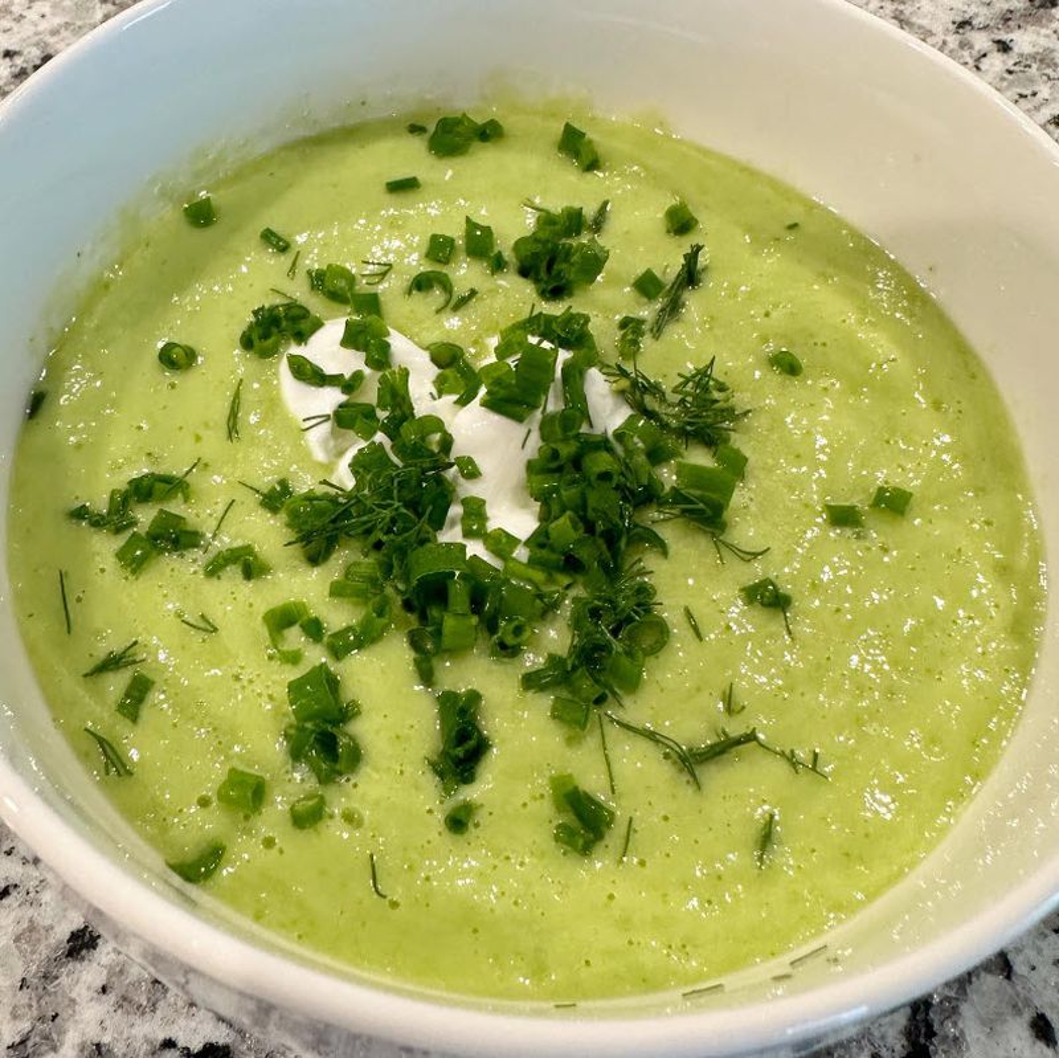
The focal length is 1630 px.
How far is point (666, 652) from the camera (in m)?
0.203
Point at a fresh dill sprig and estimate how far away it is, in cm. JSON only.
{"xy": [678, 290], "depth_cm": 23.4}
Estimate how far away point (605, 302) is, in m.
0.233
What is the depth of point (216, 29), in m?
0.230
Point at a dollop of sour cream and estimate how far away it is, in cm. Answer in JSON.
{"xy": [462, 423], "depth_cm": 21.0}
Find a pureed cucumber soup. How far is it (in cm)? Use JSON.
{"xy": [526, 551], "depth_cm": 20.3}
